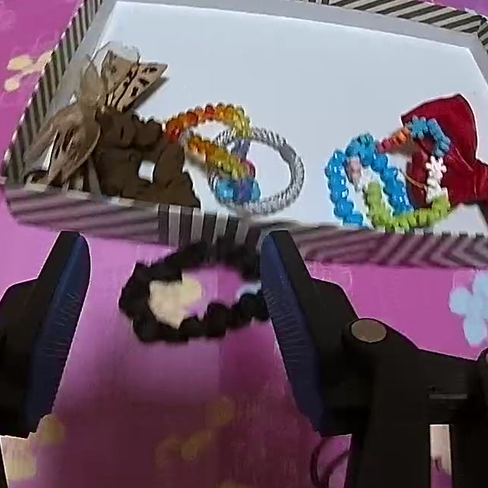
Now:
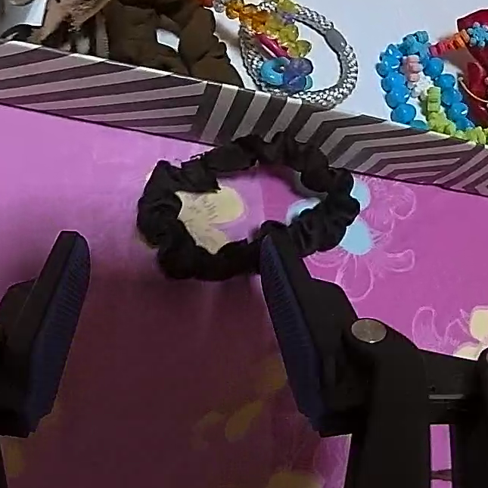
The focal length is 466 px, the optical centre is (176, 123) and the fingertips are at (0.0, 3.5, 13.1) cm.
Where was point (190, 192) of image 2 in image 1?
[161, 281]
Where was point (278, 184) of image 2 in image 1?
[230, 272]
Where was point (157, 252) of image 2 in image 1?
[133, 324]
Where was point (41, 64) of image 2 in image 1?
[50, 199]
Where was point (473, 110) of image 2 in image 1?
[413, 194]
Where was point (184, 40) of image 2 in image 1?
[157, 171]
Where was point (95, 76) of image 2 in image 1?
[88, 206]
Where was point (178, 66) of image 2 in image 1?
[150, 192]
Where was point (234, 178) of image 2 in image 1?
[196, 270]
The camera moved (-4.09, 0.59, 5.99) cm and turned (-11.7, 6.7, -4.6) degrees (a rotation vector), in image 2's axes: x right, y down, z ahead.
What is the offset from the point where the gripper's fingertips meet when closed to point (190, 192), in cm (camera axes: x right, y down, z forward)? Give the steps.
Same point in image 1: (161, 281)
Lens distortion: small
Corrected for the turn = (161, 281) rotated by (11.7, -6.7, 4.6) degrees = (99, 178)
Shift in x = 99 - 190 = -91 px
Pixels from centre = 99 - 176 = -77 px
Depth = (focal length * move right - pixels from centre * move ahead) / shift = (466 * (-4.09) - (-77) * 5.99) / (-91) = (-1905.94 - (-461.23)) / (-91) = -1444.71 / (-91) = 15.9 cm
Right of the camera = (x - centre x) * depth / focal length = (190 - 176) * 15.9 / 466 = 0.5 cm
Down from the camera = (y - centre y) * depth / focal length = (192 - 123) * 15.9 / 466 = 2.4 cm
Offset = (right, down, depth) - fingertips = (0.5, 2.4, 15.9) - (0.0, 3.5, 13.1) = (0.5, -1.1, 2.8) cm
Between the fingers? no
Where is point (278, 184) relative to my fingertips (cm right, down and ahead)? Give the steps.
Same point in image 1: (230, 272)
Lens distortion: small
Corrected for the turn = (230, 272) rotated by (11.7, -6.7, 4.6) degrees = (166, 173)
Shift in x = 166 - 278 = -112 px
Pixels from centre = 166 - 176 = -10 px
Depth = (focal length * move right - pixels from centre * move ahead) / shift = (466 * (-4.09) - (-10) * 5.99) / (-112) = (-1905.94 - (-59.9)) / (-112) = -1846.04 / (-112) = 16.5 cm
Right of the camera = (x - centre x) * depth / focal length = (278 - 176) * 16.5 / 466 = 3.6 cm
Down from the camera = (y - centre y) * depth / focal length = (184 - 123) * 16.5 / 466 = 2.2 cm
Offset = (right, down, depth) - fingertips = (3.6, 2.2, 16.5) - (0.0, 3.5, 13.1) = (3.6, -1.3, 3.4) cm
Between the fingers? no
